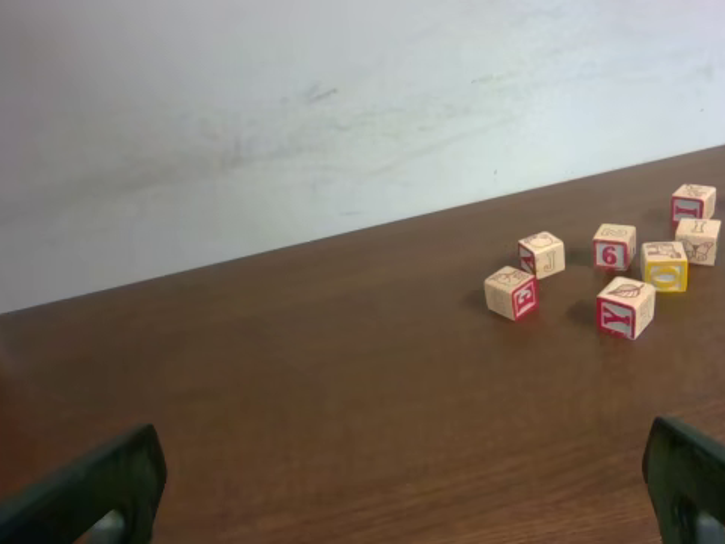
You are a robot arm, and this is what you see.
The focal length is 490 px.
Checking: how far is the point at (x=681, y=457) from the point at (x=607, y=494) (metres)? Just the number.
0.208

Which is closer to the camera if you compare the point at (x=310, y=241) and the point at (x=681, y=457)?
point at (x=681, y=457)

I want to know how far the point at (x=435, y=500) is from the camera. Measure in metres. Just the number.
0.275

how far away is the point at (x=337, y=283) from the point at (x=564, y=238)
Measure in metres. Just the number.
0.242

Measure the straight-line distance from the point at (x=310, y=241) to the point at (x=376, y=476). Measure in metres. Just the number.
0.391

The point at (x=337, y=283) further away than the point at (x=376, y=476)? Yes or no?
Yes.

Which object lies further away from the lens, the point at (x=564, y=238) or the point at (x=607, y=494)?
point at (x=564, y=238)

